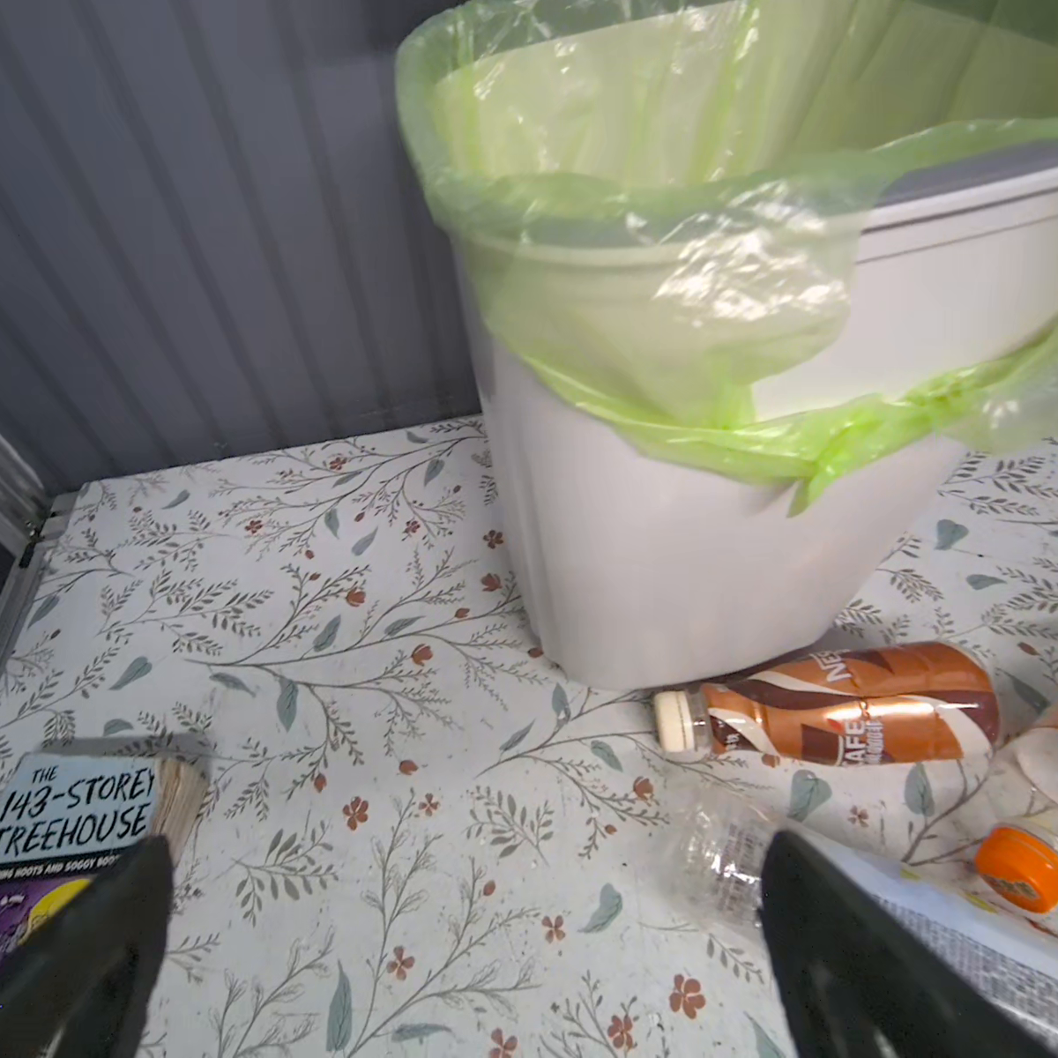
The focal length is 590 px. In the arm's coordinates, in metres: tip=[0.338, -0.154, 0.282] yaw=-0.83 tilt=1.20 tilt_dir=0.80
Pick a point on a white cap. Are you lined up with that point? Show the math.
White cap: pixel (671, 703)
Where the gripper would land if it went straight down: (528, 1026)
Offset right in the picture ≈ 0.096 m
Offset up in the picture ≈ 0.136 m
Picture right, in the arm's axes = (cos(yaw), sin(yaw)) = (cos(-0.83), sin(-0.83)) = (0.675, -0.738)
Picture up, in the arm's axes = (-sin(yaw), cos(yaw)) = (0.738, 0.675)
Move = offset right × picture right + offset up × picture up = 0.096 × (0.675, -0.738) + 0.136 × (0.738, 0.675) = (0.165, 0.021) m
Goal = tip + move = (0.338, -0.154) + (0.165, 0.021) = (0.503, -0.133) m
Length of the move = √(0.165² + 0.021²) = 0.166 m
Lined up (within 0.02 m)? 0.166 ≥ 0.02, so no
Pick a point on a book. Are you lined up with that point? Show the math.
Book: pixel (78, 809)
Where the gripper would land if it went straight down: (528, 1026)
Offset right in the picture ≈ -0.266 m
Offset up in the picture ≈ 0.099 m
Picture right, in the arm's axes = (cos(yaw), sin(yaw)) = (cos(-0.83), sin(-0.83)) = (0.675, -0.738)
Picture up, in the arm's axes = (-sin(yaw), cos(yaw)) = (0.738, 0.675)
Move = offset right × picture right + offset up × picture up = -0.266 × (0.675, -0.738) + 0.099 × (0.738, 0.675) = (-0.106, 0.263) m
Goal = tip + move = (0.338, -0.154) + (-0.106, 0.263) = (0.232, 0.109) m
Length of the move = √((-0.106)² + 0.263²) = 0.284 m
Lined up (within 0.02 m)? 0.284 ≥ 0.02, so no
